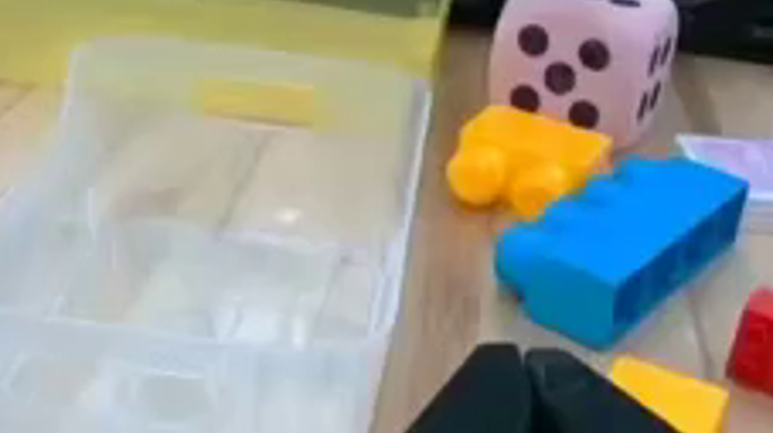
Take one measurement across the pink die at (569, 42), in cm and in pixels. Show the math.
True size ~ 9.0 cm
Opposite edges: (503, 19), (667, 77)
Apparent size = sqrt((667 - 503)**2 + (77 - 19)**2) = 174 px
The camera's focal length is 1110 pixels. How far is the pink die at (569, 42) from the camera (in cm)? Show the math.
Distance from the camera = focal length * true size / apparent size = 1110 * 9.0 / 174 = 57.4 cm
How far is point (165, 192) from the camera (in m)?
0.499
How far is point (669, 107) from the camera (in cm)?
65.9
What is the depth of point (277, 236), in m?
0.476
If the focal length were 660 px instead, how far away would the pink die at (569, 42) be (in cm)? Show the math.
Distance from the camera = focal length * true size / apparent size = 660 * 9.0 / 174 = 34.1 cm
